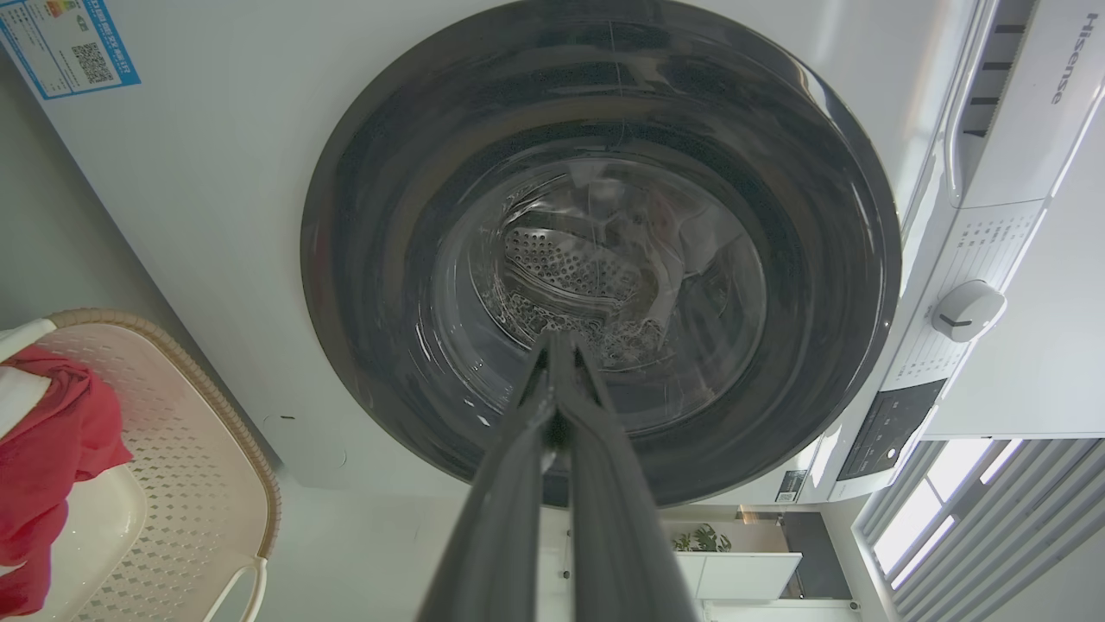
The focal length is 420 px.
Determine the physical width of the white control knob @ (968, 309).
around 4.6 centimetres
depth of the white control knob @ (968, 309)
around 29.8 centimetres
